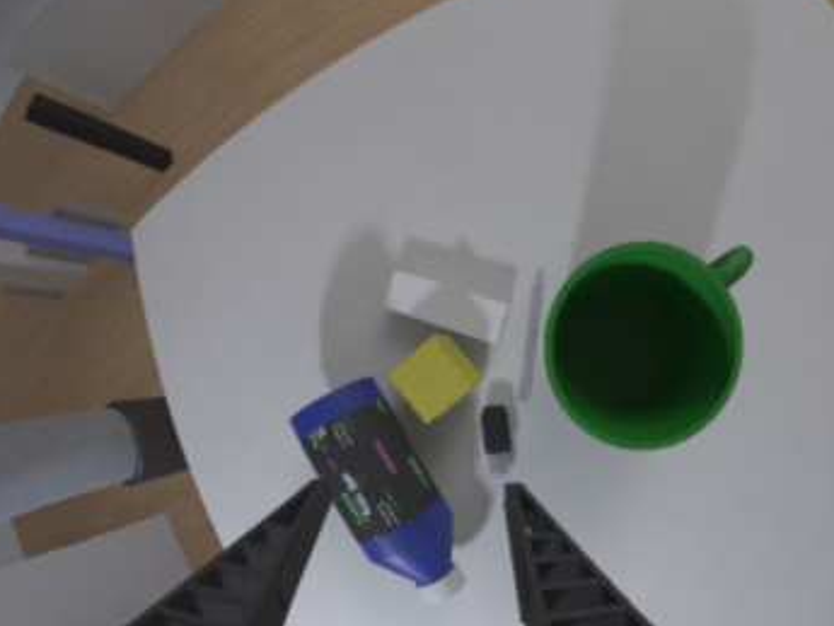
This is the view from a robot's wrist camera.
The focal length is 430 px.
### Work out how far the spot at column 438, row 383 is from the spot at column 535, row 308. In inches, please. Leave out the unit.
3

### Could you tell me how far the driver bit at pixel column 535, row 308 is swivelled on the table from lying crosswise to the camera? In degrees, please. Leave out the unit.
82

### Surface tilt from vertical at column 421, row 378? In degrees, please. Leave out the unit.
90

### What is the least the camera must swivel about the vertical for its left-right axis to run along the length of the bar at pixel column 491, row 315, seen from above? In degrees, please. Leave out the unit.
18

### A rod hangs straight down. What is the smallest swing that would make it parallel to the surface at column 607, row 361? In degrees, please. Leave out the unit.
90

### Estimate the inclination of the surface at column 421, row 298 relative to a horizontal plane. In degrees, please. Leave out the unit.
0

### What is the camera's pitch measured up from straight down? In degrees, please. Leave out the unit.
20

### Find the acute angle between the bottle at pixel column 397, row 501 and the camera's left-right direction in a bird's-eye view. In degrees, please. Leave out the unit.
59

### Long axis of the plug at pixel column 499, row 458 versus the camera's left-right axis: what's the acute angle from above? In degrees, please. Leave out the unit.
83

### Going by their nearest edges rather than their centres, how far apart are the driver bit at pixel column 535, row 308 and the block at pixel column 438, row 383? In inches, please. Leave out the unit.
1

